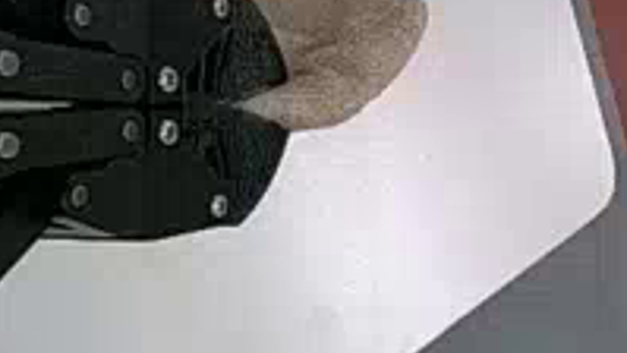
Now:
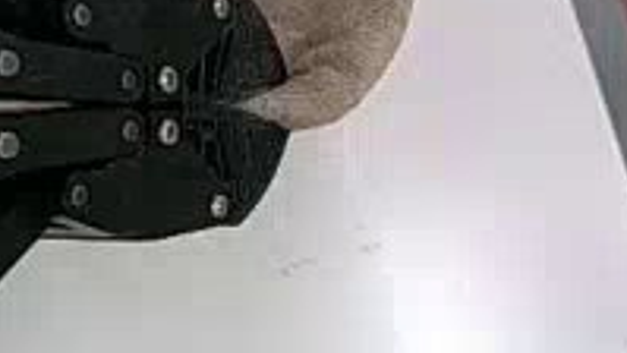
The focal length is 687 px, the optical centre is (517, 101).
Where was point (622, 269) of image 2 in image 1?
[578, 137]
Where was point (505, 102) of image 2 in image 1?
out of view
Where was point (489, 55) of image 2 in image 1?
out of view
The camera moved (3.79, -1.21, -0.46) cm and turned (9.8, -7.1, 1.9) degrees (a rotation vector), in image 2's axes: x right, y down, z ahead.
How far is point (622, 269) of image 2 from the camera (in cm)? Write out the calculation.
Match in image 1: (578, 137)
Lens distortion: small
Corrected for the turn = (578, 137) rotated by (-9.8, 7.1, -1.9) degrees = (671, 255)
Parallax in x = 671 - 622 = 49 px
Pixels from centre = 671 - 517 = 154 px
Depth = (focal length · move right - pixels from centre · move ahead) / parallax = (687 · 3.79 - 154 · (-0.46)) / 49 = (2603.73 - (-70.84)) / 49 = 2674.57 / 49 = 54.6 cm
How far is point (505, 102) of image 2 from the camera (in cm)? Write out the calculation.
Match in image 1: out of view, so can't triangulate
Depth ≈ 49.8 cm
